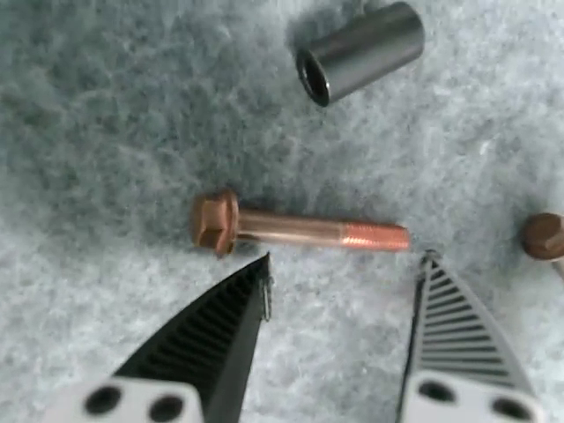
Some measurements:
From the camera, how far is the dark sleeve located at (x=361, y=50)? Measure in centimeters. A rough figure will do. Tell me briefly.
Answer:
The camera sees the dark sleeve located at (x=361, y=50) at a depth of 11 cm.
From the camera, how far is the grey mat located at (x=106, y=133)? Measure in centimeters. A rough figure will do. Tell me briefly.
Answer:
The camera sees the grey mat located at (x=106, y=133) at a depth of 11 cm.
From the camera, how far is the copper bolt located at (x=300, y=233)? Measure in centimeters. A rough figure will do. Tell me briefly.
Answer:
The camera sees the copper bolt located at (x=300, y=233) at a depth of 12 cm.
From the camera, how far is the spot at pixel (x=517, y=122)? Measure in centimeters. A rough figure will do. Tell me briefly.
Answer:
The camera sees the spot at pixel (x=517, y=122) at a depth of 15 cm.
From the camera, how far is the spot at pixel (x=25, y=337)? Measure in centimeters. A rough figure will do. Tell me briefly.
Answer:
The camera sees the spot at pixel (x=25, y=337) at a depth of 11 cm.
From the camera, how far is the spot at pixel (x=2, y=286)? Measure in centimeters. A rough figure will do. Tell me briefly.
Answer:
The camera sees the spot at pixel (x=2, y=286) at a depth of 11 cm.
